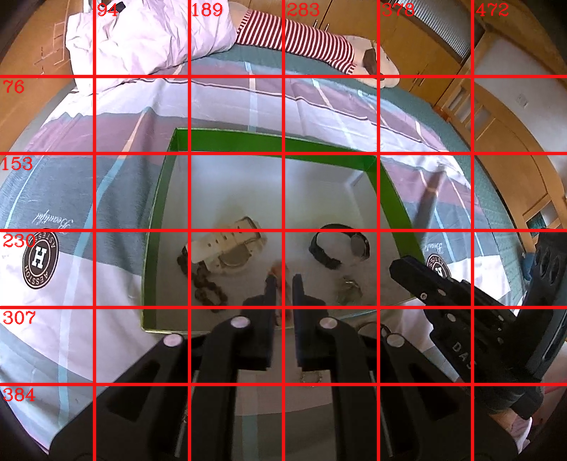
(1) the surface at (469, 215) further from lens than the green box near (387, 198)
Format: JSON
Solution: {"answer": true}
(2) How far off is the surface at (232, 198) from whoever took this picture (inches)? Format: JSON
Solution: {"answer_in": 10.3}
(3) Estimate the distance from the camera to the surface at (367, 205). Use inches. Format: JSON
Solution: {"answer_in": 12.2}
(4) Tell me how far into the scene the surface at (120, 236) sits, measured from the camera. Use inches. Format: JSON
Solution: {"answer_in": 7.5}
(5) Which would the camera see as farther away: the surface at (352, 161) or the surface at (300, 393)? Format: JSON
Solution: {"answer": "surface at (352, 161)"}
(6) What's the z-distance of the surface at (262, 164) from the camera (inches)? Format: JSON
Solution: {"answer_in": 10.6}
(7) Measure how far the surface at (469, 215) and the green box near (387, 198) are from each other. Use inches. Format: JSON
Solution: {"answer_in": 17.8}
